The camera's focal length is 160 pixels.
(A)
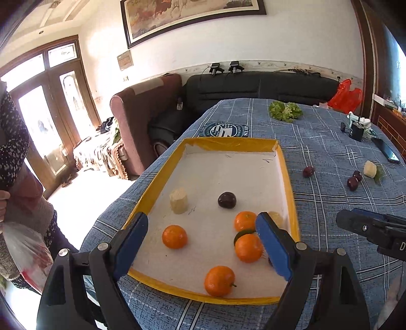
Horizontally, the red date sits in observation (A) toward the right.
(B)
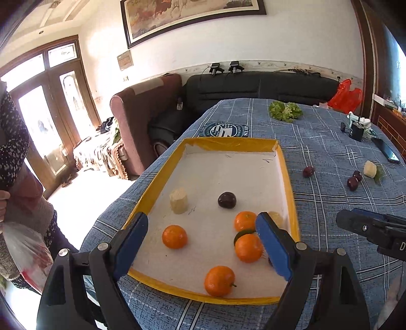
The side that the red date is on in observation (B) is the right.
